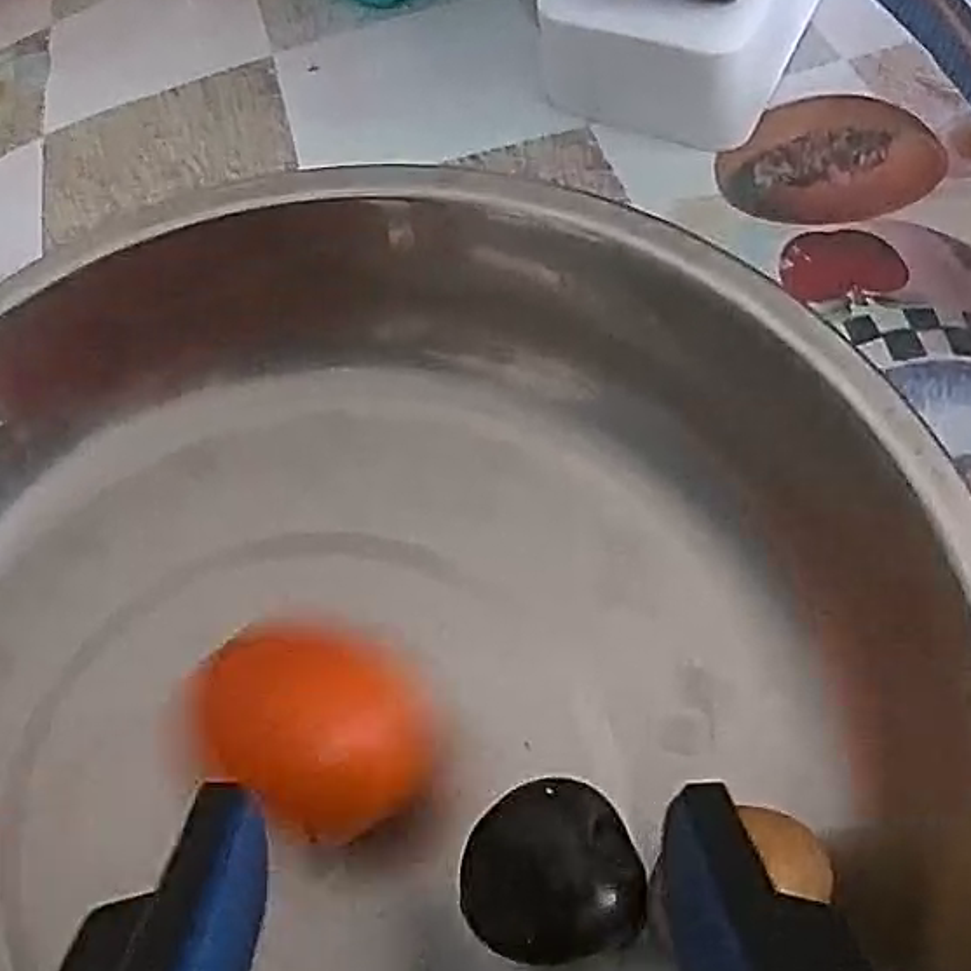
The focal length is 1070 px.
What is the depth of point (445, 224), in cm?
18.5
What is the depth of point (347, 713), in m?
0.155
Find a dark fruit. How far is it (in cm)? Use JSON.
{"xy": [551, 877], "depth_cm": 14.3}
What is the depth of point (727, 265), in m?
0.165
